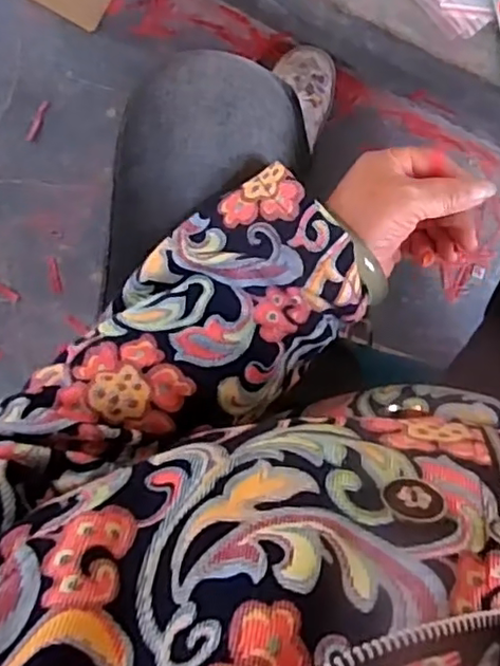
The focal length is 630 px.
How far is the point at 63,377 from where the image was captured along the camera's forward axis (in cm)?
34.8

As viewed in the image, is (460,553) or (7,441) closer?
(460,553)

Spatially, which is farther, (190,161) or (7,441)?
(190,161)

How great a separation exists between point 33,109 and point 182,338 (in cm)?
68.1

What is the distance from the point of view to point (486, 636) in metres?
0.18

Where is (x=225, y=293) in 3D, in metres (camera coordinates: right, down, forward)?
(-0.012, -0.024, 0.352)

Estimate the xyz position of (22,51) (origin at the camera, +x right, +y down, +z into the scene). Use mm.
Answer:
(-320, -401, 873)

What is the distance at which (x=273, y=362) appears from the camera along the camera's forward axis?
0.35 metres

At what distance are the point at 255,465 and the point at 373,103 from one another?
2.301 ft

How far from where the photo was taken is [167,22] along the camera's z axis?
0.85 m

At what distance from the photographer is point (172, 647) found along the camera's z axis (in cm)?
21.0

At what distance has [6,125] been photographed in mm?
887

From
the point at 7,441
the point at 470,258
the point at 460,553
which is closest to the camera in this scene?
the point at 460,553

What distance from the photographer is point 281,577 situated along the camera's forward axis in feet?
0.72

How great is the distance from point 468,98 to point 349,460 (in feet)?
1.87

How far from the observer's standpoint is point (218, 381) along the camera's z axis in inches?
13.58

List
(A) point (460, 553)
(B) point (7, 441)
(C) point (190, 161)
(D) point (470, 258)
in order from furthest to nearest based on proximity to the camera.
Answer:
(D) point (470, 258), (C) point (190, 161), (B) point (7, 441), (A) point (460, 553)

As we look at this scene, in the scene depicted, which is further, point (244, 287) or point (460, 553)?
point (244, 287)

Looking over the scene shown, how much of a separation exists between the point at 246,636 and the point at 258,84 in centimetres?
30.8

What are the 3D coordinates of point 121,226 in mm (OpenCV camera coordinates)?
(-79, -69, 400)

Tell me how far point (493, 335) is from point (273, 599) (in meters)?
0.35

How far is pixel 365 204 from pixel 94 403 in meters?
0.18

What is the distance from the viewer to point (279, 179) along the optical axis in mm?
355
